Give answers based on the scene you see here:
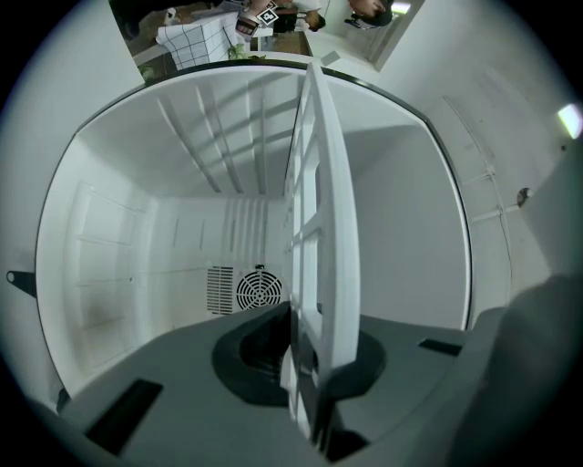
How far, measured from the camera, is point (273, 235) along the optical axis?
0.246 meters

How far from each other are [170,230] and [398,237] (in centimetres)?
36.8

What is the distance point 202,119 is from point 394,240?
0.227 m

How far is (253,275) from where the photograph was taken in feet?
0.733

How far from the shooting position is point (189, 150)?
0.125 meters

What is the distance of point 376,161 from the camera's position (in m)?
0.139

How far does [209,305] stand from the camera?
21.2 centimetres

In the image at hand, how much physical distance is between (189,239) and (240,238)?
103mm

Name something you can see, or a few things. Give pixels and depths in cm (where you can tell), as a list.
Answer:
- fan vent (260,291): 21.8 cm
- shelf (319,181)

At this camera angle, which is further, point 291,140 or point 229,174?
point 229,174

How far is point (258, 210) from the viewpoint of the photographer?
250mm

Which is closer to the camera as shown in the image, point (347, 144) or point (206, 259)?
point (347, 144)

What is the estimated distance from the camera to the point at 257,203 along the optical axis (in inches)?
9.88

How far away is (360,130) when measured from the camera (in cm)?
10.7

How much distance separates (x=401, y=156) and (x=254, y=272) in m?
0.257

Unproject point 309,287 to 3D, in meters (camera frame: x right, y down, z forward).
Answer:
(0.010, 0.032, 0.079)

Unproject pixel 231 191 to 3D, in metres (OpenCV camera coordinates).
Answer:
(-0.106, -0.074, 0.226)

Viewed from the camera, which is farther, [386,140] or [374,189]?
[374,189]
